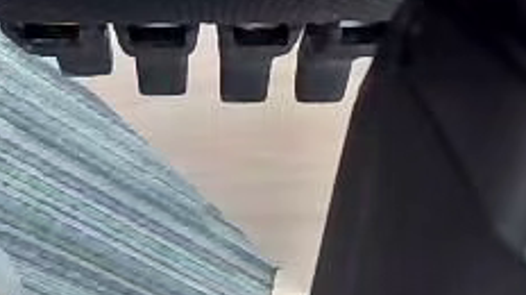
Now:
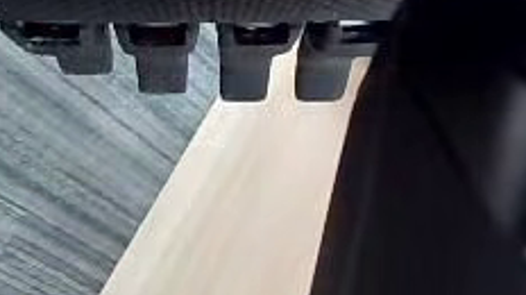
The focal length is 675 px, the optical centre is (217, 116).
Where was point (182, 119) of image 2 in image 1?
out of view
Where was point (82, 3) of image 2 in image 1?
on the gripper
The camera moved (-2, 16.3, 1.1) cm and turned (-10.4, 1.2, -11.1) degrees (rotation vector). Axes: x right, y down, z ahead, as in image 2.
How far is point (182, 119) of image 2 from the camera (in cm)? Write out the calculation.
In image 1: out of view, so can't triangulate
Estimated depth ≈ 71.6 cm
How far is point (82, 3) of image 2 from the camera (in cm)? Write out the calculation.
In image 1: it moves with the camera, so can't triangulate
Estimated depth ≈ 8.6 cm
